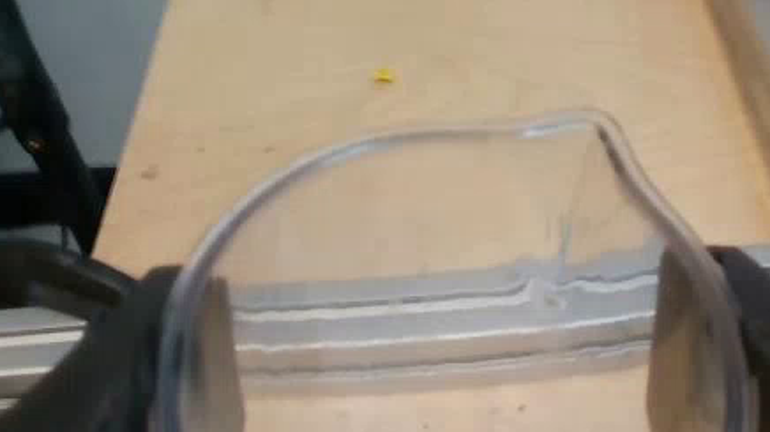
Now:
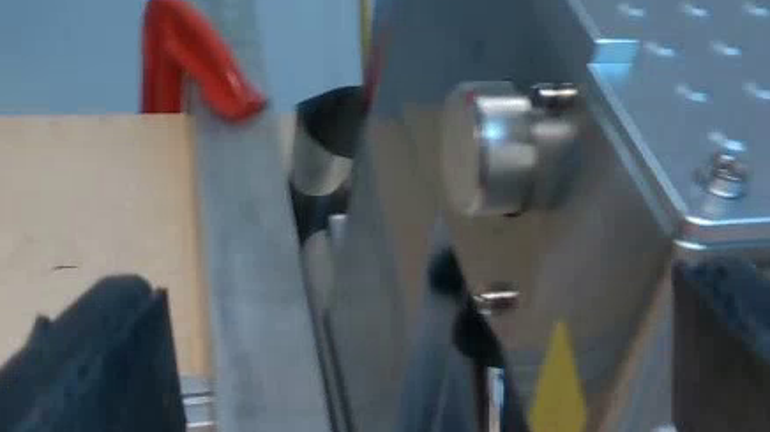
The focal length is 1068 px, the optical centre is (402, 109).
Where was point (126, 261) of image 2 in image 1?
[649, 106]
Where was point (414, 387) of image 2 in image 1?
out of view
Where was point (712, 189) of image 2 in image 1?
out of view
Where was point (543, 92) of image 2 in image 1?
out of view
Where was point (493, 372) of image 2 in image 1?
out of view
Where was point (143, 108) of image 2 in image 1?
out of view
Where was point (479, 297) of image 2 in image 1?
out of view
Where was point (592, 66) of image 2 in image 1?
out of view
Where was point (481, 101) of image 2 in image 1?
out of view
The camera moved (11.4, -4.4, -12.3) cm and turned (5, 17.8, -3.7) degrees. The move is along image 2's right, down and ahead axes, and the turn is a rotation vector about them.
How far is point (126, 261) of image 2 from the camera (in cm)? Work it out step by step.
Same point in image 1: (649, 106)
Lens distortion: small
Without the rotation = (649, 106) rotated by (-5, -17.8, 3.7) degrees = (310, 204)
Parallax in x = 310 − 126 = 184 px
Pixels from centre = 310 − 402 = -92 px
Depth = (focal length × move right − pixels from centre × move ahead) / parallax = (1068 × 11.4 − (-92) × (-12.3)) / 184 = (12175.2 − 1131.6) / 184 = 11043.6 / 184 = 60.0 cm
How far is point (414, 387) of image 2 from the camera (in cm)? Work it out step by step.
Same point in image 1: out of view, so can't triangulate
Estimated depth ≈ 40.3 cm
